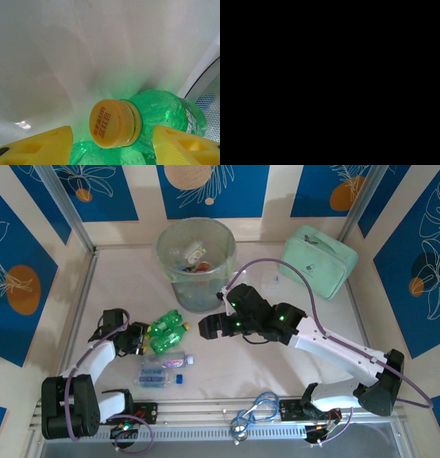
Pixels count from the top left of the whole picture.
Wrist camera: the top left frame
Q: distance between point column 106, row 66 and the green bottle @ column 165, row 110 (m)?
Looks like 0.056 m.

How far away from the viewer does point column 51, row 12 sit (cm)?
Roughly 6.6 cm from the viewpoint.

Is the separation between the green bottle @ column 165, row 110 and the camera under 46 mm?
no

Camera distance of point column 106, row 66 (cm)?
I'd estimate 10.2 cm.

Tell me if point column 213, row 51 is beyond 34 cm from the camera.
no

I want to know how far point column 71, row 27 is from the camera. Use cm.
Close to 7.5 cm.

